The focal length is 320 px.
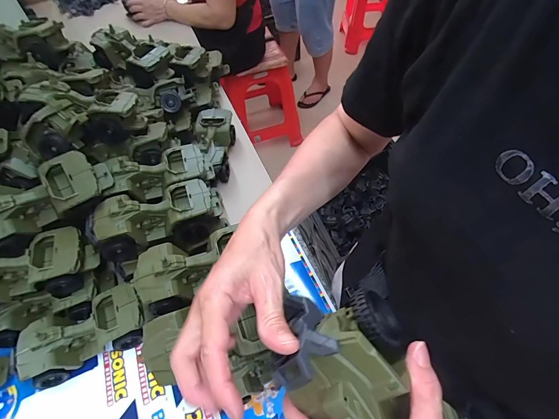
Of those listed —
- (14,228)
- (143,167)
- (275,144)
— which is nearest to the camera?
(14,228)

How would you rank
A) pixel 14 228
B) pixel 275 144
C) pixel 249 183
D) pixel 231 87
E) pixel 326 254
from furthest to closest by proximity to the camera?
pixel 275 144, pixel 231 87, pixel 326 254, pixel 249 183, pixel 14 228

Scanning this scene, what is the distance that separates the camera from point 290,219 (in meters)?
0.30

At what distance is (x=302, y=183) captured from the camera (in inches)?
12.69

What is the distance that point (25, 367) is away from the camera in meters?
0.44

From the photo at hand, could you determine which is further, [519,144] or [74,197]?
[74,197]

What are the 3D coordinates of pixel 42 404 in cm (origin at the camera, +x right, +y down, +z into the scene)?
(-34.2, 28.1, 46.6)

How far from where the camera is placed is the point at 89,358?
1.576 ft

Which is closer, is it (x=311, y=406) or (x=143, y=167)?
(x=311, y=406)

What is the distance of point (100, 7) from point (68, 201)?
1.06 meters

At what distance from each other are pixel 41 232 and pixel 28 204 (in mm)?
44

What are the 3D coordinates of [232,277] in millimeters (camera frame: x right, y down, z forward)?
(-34, 48, 232)

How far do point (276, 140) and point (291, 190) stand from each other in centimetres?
140.4

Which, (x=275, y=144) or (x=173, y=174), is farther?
(x=275, y=144)

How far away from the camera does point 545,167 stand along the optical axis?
149 millimetres

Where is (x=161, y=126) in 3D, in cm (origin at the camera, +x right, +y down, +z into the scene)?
(-21.6, -15.1, 59.0)

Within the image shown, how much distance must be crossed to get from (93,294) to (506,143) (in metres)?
0.55

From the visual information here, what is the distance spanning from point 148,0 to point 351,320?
4.064ft

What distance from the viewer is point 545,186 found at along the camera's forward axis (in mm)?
148

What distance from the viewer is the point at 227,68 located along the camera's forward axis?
90.7 centimetres

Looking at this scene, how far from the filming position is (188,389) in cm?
21.6

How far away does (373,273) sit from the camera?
298 millimetres

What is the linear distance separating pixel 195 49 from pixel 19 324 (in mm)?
638
